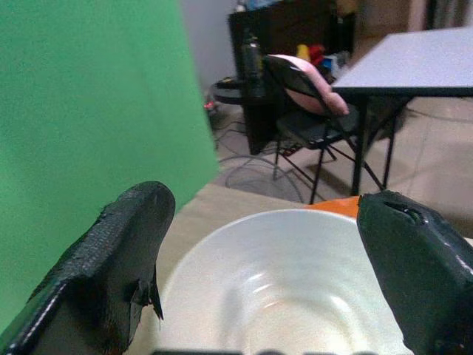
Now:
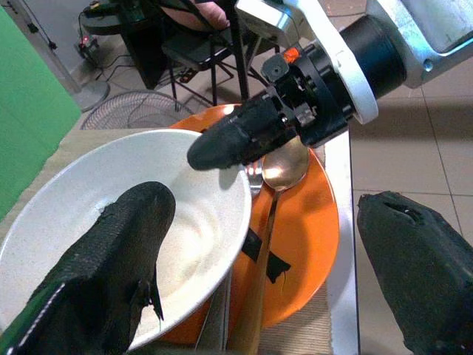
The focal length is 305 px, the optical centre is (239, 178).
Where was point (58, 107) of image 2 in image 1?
[205, 162]
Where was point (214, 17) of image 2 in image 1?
[334, 105]
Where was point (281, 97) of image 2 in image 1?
out of view
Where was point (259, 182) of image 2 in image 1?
hidden
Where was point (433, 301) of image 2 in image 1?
on the gripper
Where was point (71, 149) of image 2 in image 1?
[205, 201]
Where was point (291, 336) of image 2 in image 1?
out of view
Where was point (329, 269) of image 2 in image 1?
out of view
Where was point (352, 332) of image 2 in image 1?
out of view
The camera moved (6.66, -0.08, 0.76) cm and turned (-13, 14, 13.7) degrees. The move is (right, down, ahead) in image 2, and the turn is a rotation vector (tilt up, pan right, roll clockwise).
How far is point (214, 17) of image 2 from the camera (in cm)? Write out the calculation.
Same point in image 1: (334, 105)
Lens distortion: small
Corrected for the turn = (334, 105) rotated by (13, -14, -13.7) degrees = (233, 18)
Parallax in x = 233 - 214 = 19 px
Pixels from centre = 233 - 239 = -6 px
Depth = (focal length × move right - pixels from centre × move ahead) / parallax = (305 × 6.66 - (-6) × 0.76) / 19 = (2031.3 - (-4.56)) / 19 = 2035.86 / 19 = 107.2 cm
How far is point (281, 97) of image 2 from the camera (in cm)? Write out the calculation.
Same point in image 1: out of view, so can't triangulate
Depth by eye ≈ 16.5 cm
